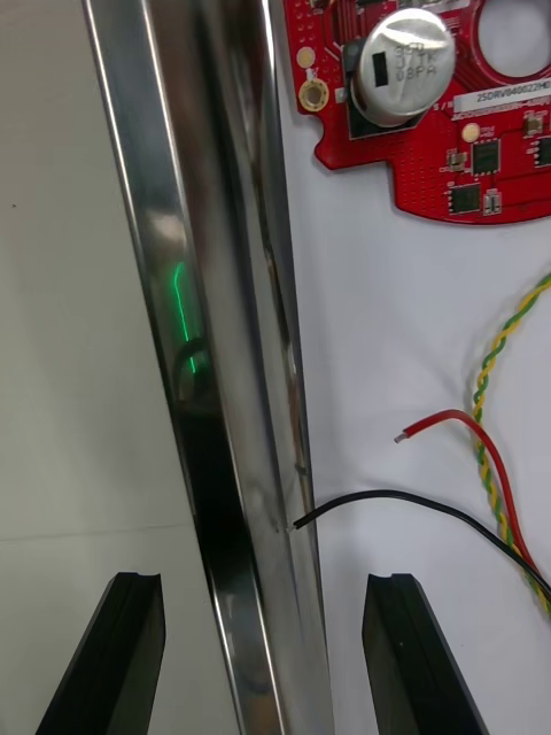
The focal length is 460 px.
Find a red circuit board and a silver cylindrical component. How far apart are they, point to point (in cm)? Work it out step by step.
Red circuit board: at (425, 164), depth ≈ 9.6 cm
Silver cylindrical component: at (402, 67), depth ≈ 7.7 cm
Gap in the image plane ≈ 1.3 cm
Depth gap = 9.6 - 7.7 = 1.9 cm
Straight-line distance = sqrt(gap in the image plane^2 + depth gap^2) = sqrt(1.3^2 + 1.9^2) = 2.3 cm
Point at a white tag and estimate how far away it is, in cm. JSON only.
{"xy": [484, 103], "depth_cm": 9.2}
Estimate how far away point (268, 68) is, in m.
0.092
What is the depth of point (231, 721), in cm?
14.6
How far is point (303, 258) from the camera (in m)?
0.106
